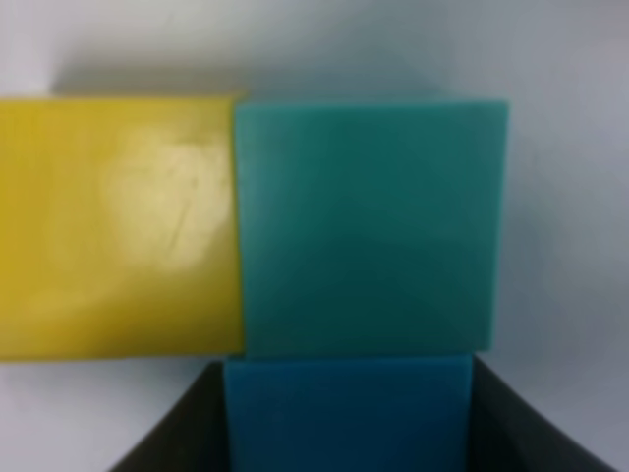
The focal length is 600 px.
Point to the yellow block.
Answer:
(119, 226)

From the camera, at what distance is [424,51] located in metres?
0.12

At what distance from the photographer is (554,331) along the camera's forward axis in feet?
0.46

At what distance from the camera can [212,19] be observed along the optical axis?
0.12m

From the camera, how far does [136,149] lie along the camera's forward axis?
8.6 cm

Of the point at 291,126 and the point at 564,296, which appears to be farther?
the point at 564,296

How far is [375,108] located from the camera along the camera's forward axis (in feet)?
0.28

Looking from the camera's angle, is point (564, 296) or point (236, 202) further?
point (564, 296)

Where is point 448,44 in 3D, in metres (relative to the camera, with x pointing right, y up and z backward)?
(0.027, 0.039, -0.123)

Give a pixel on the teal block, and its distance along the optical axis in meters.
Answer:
(369, 226), 0.091 meters

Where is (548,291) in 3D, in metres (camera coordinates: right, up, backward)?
(0.053, -0.012, -0.137)

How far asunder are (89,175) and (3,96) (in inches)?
1.95

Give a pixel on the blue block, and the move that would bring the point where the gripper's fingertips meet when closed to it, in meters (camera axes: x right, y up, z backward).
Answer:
(349, 414), offset (0.003, 0.000, 0.019)

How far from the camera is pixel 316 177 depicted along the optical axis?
0.09 m

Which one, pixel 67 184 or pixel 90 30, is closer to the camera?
pixel 67 184

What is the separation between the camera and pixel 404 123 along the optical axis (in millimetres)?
87

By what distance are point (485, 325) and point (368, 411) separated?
0.079 feet

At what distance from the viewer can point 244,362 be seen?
0.10 metres

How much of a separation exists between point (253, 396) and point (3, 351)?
3.9 centimetres
